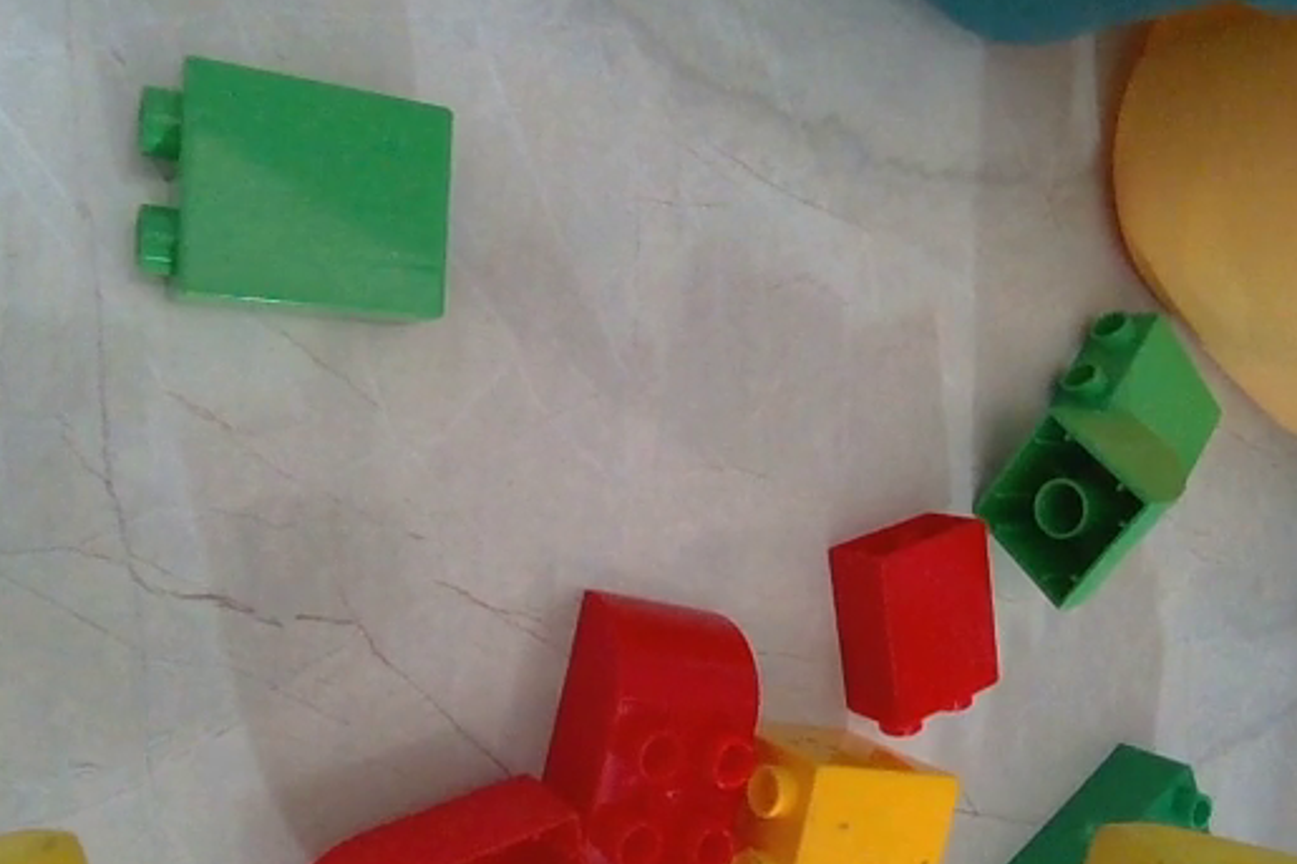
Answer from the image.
In the frame, the yellow brick at x=847, y=829 relative to the green lego at x=316, y=187 is on the right.
The vertical direction in the picture that takes the green lego at x=316, y=187 to the yellow brick at x=847, y=829 is down.
